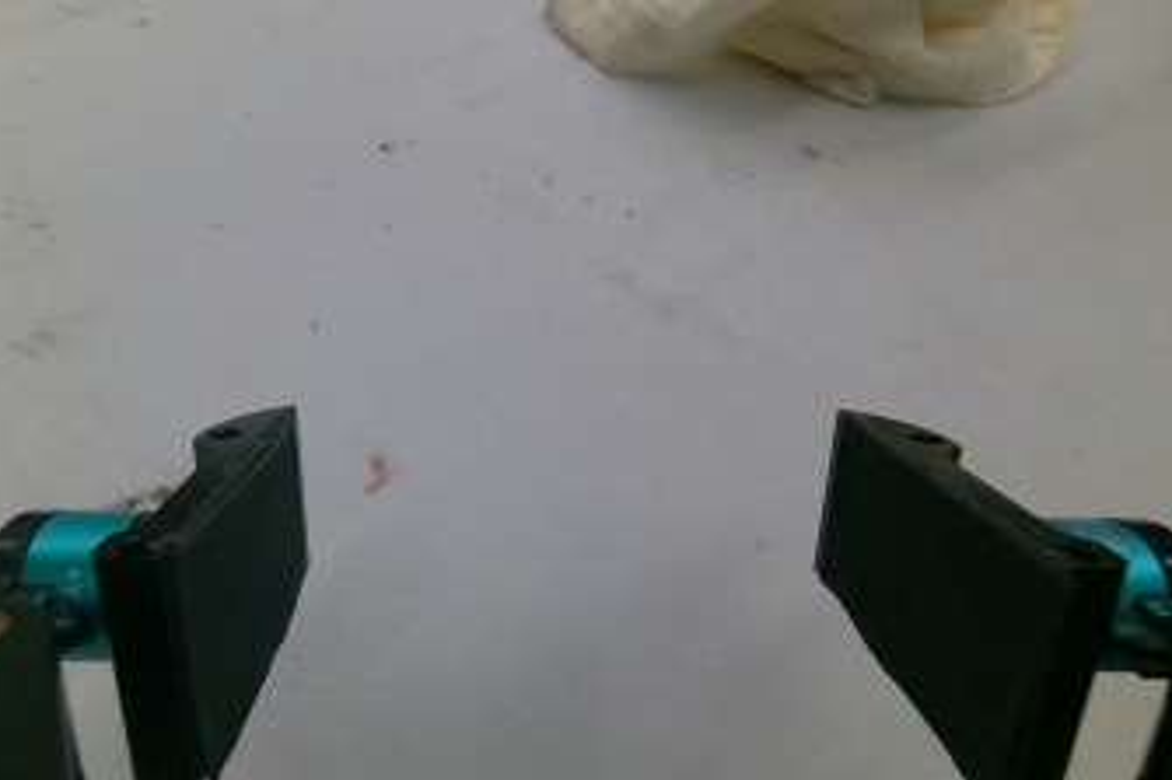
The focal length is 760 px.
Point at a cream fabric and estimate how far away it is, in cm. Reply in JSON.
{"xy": [935, 50], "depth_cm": 28.3}
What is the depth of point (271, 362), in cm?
20.1
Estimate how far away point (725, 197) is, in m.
0.25
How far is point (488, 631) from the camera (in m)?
0.15
